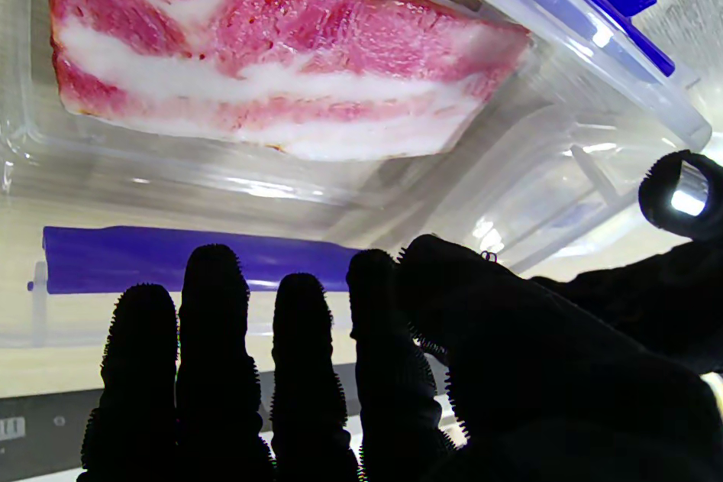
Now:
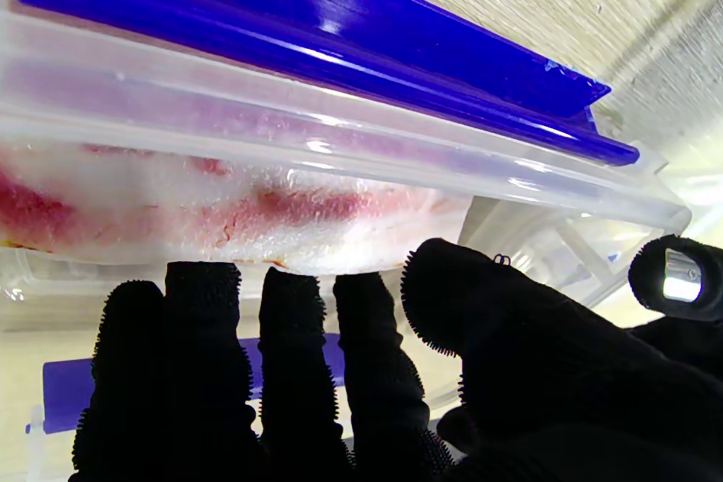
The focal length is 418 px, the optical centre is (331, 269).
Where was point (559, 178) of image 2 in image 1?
[608, 65]
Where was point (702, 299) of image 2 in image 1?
[706, 213]
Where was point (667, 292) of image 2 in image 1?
[674, 205]
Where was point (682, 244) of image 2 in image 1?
[698, 160]
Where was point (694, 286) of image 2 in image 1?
[700, 201]
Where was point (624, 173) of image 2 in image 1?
[661, 79]
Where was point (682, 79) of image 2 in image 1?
[712, 17]
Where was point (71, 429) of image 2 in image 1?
[74, 292]
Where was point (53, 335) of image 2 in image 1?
[49, 205]
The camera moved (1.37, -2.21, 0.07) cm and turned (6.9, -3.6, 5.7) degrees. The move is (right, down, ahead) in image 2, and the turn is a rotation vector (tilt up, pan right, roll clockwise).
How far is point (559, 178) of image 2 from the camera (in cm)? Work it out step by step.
In image 1: (608, 65)
Lens distortion: small
With the camera's turn undone = (608, 65) rotated by (-6.9, 3.6, -5.7) degrees = (612, 90)
Parallax in y = 90 − 178 = -88 px
Pixels from centre = 90 − 269 = -179 px
Depth = (focal length × move down − pixels from centre × move ahead) / parallax = (418 × (-2.21) − (-179) × 0.07) / (-88) = (-923.78 − (-12.53)) / (-88) = -911.25 / (-88) = 10.4 cm
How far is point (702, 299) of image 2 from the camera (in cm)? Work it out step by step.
In image 1: (706, 213)
Lens distortion: small
With the camera's turn undone = (706, 213) rotated by (-6.9, 3.6, -5.7) degrees = (745, 222)
Parallax in y = 222 − 299 = -77 px
Pixels from centre = 222 − 269 = -47 px
Depth = (focal length × move down − pixels from centre × move ahead) / parallax = (418 × (-2.21) − (-47) × 0.07) / (-77) = (-923.78 − (-3.29)) / (-77) = -920.49 / (-77) = 12.0 cm
